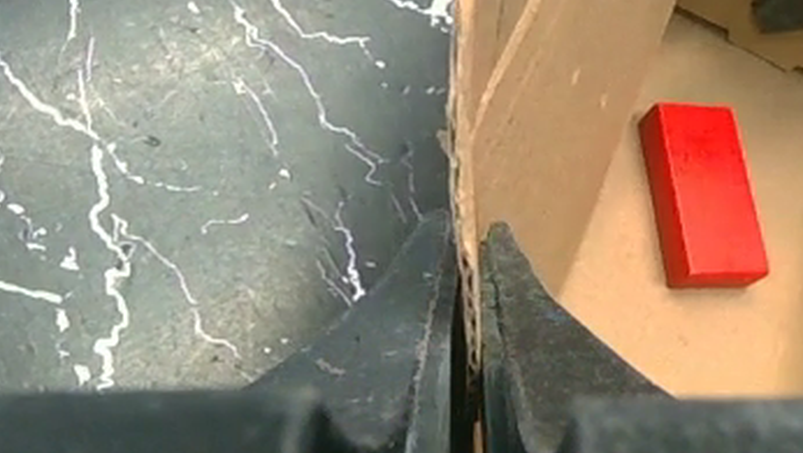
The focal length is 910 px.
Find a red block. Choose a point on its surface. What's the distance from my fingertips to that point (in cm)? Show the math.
Where the fingertips would meet: pixel (468, 243), depth ≈ 14.9 cm
Red block: pixel (690, 142), depth ≈ 28.8 cm
Forward = object depth − fingertip depth = 28.8 − 14.9 = 13.9 cm
Right of the fingertips ≈ 6.8 cm
Down from the fingertips ≈ -1.4 cm
Distance = √(forward² + right² + down²) = √(13.9² + 6.8² + (-1.4)²) = 15.5 cm
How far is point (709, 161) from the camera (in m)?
0.287
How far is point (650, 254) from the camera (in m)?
0.281
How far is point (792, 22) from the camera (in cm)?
30.1
